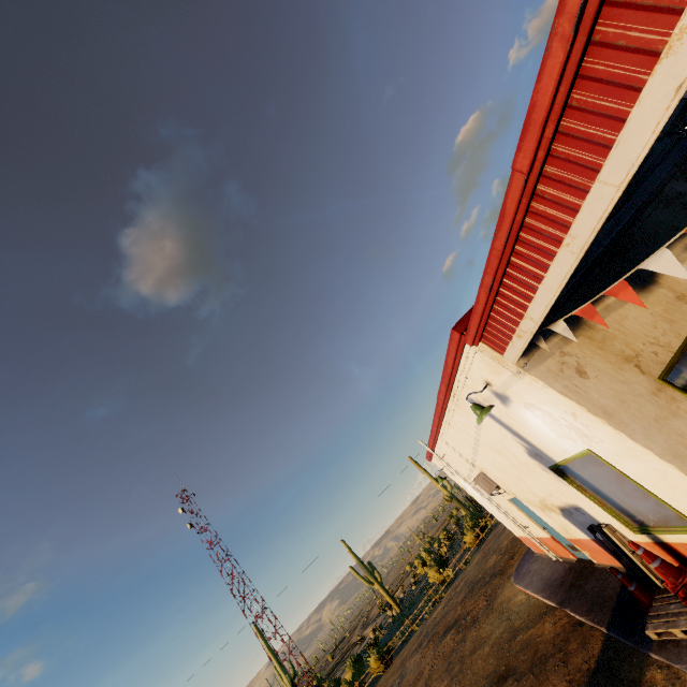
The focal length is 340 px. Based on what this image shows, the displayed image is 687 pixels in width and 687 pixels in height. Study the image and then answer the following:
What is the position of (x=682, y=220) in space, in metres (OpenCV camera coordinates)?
(5.65, -2.05, 5.73)

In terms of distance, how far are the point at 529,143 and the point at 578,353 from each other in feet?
11.5

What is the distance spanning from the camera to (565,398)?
15.5ft

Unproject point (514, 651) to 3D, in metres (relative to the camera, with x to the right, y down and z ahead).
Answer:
(4.54, 8.16, 9.12)

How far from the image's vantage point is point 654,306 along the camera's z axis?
5113mm

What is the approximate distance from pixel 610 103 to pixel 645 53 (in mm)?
282

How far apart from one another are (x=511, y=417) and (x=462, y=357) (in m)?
1.49

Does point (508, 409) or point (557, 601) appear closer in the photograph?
point (508, 409)

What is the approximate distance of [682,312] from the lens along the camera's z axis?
5.00 m

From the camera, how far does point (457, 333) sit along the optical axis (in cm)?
541

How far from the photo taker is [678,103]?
198 centimetres

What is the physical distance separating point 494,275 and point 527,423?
11.1 ft

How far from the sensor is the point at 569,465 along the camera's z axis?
6.10 m

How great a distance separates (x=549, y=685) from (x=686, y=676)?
3.35 metres

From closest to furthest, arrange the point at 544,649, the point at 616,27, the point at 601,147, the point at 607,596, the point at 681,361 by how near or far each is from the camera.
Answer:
the point at 616,27 < the point at 601,147 < the point at 681,361 < the point at 607,596 < the point at 544,649

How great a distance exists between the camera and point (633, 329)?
5004 mm

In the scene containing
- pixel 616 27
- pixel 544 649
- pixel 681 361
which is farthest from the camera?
pixel 544 649

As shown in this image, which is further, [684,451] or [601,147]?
[684,451]

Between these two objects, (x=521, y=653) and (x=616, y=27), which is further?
(x=521, y=653)

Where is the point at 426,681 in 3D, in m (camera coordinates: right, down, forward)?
(3.21, 13.01, 13.23)

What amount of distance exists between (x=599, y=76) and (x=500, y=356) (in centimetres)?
362

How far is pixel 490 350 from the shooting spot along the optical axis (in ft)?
17.2

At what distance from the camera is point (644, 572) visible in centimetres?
640
